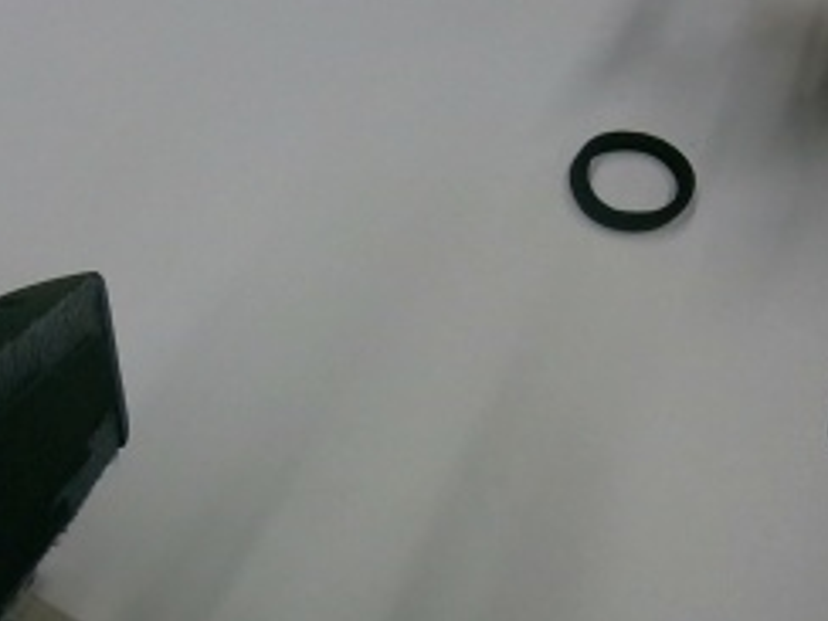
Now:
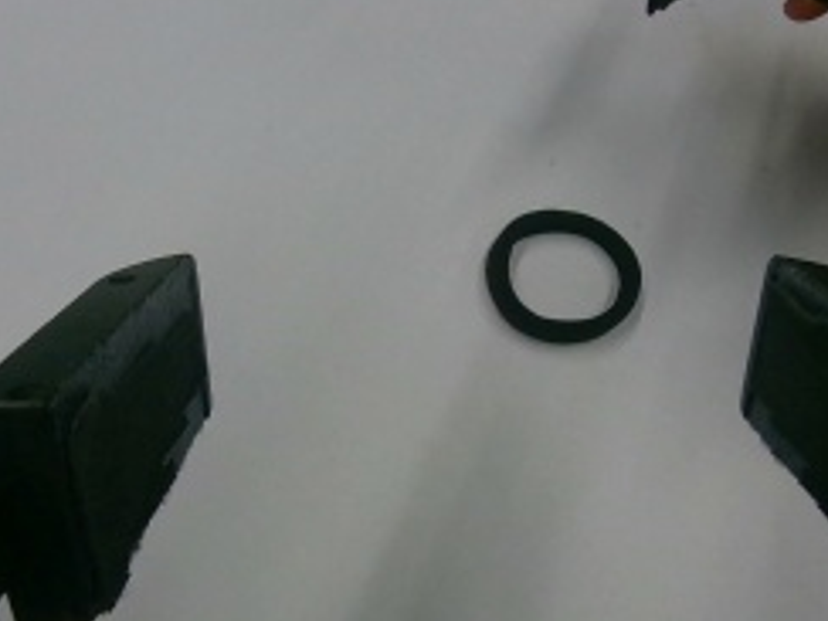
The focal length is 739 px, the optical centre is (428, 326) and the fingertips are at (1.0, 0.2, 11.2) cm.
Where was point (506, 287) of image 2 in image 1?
[585, 187]
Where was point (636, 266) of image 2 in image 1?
[691, 173]
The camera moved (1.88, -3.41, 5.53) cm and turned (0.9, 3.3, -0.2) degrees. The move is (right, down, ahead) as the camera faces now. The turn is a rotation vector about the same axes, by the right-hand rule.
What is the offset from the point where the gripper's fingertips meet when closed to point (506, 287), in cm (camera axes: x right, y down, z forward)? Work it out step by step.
Same point in image 1: (585, 187)
Lens distortion: small
Without the rotation = (585, 187) rotated by (-0.9, -3.3, 0.2) degrees = (541, 201)
Disparity in y = 201 − 287 = -86 px
Pixels from centre = 201 − 326 = -125 px
Depth = (focal length × move down − pixels from centre × move ahead) ÷ disparity = (739 × (-3.41) − (-125) × 5.53) ÷ (-86) = (-2519.99 − (-691.25)) ÷ (-86) = -1828.74 ÷ (-86) = 21.3 cm
Right of the camera = (x − centre x) × depth ÷ focal length = (506 − 428) × 21.3 ÷ 739 = 2.2 cm
Down from the camera = (y − centre y) × depth ÷ focal length = (287 − 326) × 21.3 ÷ 739 = -1.1 cm
From the fingertips = (right, down, depth) − fingertips = (2.2, -1.1, 21.3) − (1.0, 0.2, 11.2) = (1.2, -1.3, 10.1) cm
Is that point where the fingertips would close? no
